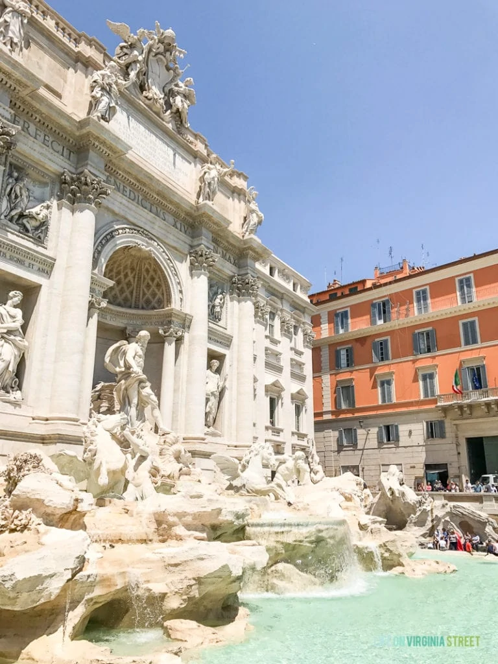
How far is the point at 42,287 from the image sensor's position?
13.8 m

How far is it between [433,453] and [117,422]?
2042 centimetres

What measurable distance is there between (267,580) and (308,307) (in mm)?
19934

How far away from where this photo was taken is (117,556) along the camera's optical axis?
7.20 meters

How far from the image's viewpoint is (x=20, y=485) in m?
6.85

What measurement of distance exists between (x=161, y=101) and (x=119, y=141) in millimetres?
4553

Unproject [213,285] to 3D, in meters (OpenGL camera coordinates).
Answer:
(-1.41, 1.82, -20.80)

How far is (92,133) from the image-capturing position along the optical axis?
49.4 ft

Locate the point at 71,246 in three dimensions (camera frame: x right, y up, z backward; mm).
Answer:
(-4818, 2317, -14414)

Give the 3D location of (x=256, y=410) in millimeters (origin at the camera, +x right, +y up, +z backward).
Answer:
(315, -3332, -22438)

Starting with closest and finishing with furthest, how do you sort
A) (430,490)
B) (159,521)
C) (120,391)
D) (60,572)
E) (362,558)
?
(60,572) → (159,521) → (362,558) → (120,391) → (430,490)

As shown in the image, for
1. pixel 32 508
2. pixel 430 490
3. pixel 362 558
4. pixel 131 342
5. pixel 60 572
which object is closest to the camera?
pixel 60 572

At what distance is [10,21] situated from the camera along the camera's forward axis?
13852 mm

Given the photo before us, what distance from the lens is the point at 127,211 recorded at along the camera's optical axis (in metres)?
16.9

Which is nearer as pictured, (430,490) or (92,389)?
(92,389)

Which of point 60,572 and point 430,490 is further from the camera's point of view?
point 430,490

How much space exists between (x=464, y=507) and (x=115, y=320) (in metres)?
13.6

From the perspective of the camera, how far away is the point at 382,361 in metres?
30.5

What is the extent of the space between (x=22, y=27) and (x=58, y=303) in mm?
7426

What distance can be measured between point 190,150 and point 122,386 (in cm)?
1018

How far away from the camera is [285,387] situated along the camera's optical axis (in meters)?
25.3

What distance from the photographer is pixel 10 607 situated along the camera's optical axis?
5348 millimetres

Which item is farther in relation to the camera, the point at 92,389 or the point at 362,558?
the point at 92,389
